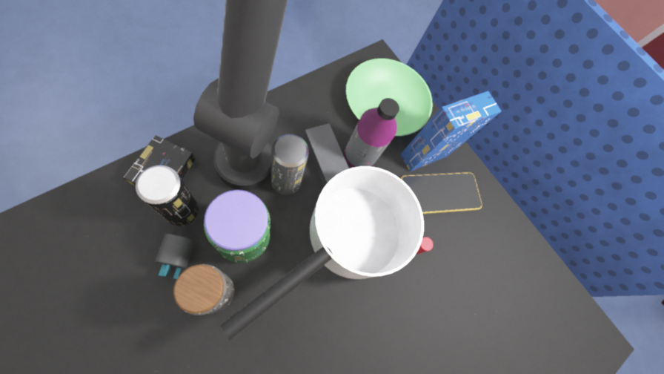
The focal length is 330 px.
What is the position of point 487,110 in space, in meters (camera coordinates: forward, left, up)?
(0.516, -0.242, 0.118)

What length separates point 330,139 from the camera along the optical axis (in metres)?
0.61

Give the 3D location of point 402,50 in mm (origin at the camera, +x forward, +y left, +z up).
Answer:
(1898, -400, 776)

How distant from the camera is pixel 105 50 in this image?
1569mm

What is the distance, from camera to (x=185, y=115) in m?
1.53

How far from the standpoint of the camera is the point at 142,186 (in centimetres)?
42.2

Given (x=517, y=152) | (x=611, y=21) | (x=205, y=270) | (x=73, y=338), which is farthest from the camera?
(x=517, y=152)

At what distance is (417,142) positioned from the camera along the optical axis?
0.59 m

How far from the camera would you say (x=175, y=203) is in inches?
17.60

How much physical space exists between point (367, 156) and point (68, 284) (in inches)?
19.49

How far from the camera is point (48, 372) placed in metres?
0.45

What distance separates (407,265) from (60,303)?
0.54 metres

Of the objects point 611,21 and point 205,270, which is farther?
point 611,21

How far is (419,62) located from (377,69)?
0.32 m

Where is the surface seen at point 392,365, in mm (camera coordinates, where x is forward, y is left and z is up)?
(530, -96, -284)

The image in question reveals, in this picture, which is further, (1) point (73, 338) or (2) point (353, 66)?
(2) point (353, 66)

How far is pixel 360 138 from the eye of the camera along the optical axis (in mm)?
539

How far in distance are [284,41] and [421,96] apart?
1.31 m

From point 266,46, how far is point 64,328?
0.48 m

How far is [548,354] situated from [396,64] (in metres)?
0.61

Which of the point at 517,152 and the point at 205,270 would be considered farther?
the point at 517,152

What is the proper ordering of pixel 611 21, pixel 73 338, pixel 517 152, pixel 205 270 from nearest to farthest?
pixel 205 270 < pixel 73 338 < pixel 611 21 < pixel 517 152

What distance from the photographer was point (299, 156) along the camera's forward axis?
475 mm
